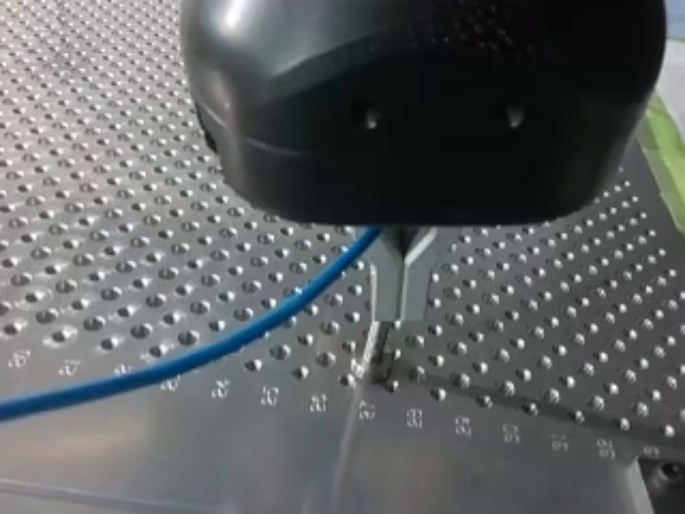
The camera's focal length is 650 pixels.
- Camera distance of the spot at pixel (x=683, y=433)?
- 0.278 m
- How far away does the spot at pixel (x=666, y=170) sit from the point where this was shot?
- 0.480 m
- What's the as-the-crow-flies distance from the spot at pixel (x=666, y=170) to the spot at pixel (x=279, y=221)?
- 0.302 m
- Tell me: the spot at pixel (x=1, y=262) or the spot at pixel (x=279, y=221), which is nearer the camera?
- The spot at pixel (x=1, y=262)
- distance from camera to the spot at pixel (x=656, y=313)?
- 0.344 m
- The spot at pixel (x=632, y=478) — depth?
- 0.254 m
